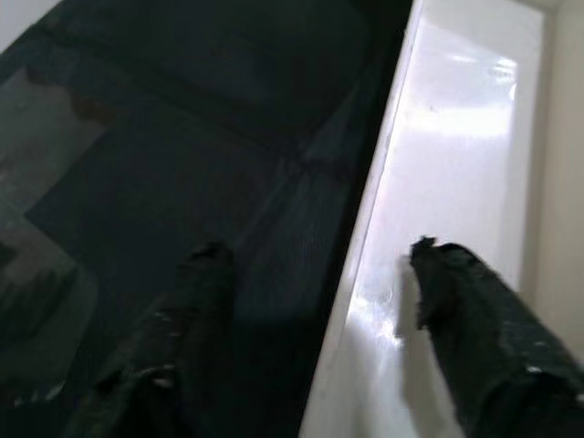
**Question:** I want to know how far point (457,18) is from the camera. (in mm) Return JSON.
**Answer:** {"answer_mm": 194}

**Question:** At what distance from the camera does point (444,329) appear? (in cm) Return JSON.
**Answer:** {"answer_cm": 8.0}

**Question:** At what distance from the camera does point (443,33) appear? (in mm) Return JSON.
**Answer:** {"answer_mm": 189}

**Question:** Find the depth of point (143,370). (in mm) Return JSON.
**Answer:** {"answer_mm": 59}

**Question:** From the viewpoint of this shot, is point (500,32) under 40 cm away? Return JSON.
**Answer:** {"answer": true}

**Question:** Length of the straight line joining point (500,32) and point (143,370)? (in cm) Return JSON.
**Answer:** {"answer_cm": 22.3}

